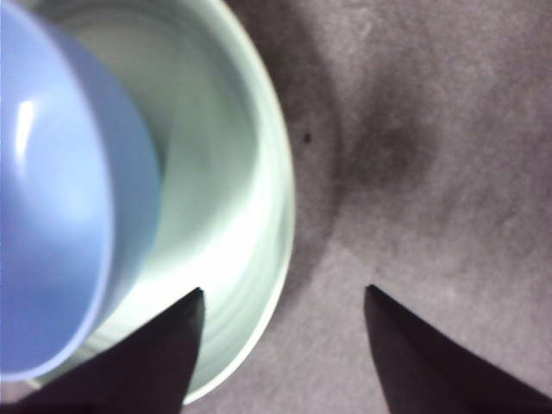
1. I need the actual distance from the spot at (372, 394) to the spot at (109, 112), not the on-screen one.
14.5 centimeters
2. Give me the direct distance from the spot at (19, 226) to the spot at (453, 333).
19.9 centimeters
3. Say how far the spot at (404, 72) is from the spot at (141, 401).
12.8 centimeters
